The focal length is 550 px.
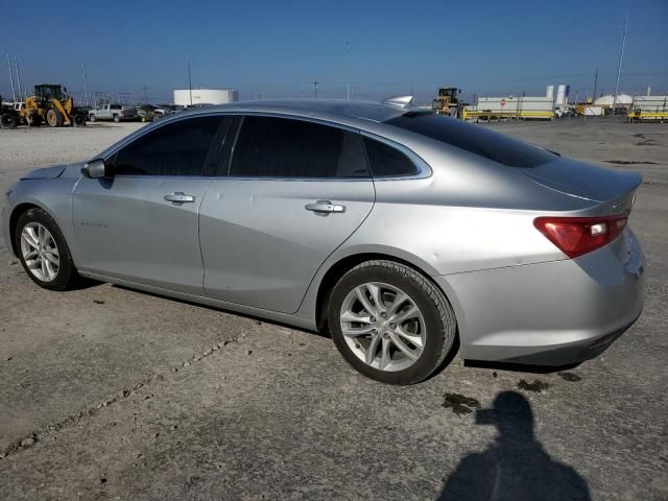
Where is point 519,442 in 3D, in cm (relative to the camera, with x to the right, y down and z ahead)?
(87, 90, 259)

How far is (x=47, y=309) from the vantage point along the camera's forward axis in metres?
4.25

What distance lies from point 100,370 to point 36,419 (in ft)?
1.77

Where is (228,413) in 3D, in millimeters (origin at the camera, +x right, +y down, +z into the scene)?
(-547, 843, 2834)

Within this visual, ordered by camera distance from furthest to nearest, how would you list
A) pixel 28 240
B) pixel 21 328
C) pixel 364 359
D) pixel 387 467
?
pixel 28 240 → pixel 21 328 → pixel 364 359 → pixel 387 467

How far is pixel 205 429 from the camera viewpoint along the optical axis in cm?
270

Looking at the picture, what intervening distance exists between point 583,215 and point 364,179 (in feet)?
3.71

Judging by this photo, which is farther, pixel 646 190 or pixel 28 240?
pixel 646 190

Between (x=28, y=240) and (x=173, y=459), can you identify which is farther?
(x=28, y=240)

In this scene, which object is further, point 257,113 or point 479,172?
point 257,113

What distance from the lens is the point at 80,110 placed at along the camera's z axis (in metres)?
38.7

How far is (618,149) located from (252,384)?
1975 centimetres

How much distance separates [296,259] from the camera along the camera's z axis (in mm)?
3207

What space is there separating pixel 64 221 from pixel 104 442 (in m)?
2.27

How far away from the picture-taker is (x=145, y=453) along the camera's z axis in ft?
8.24

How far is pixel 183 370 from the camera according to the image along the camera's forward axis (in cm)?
329

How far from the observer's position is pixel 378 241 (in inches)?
114

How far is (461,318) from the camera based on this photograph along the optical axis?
2.80 metres

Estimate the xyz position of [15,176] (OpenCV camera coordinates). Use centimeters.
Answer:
(-677, -156, 1166)

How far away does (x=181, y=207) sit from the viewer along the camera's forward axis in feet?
11.8

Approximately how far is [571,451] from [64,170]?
13.4 feet

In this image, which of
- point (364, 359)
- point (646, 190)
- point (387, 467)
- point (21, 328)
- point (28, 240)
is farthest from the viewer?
point (646, 190)

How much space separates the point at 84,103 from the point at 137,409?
80308 millimetres
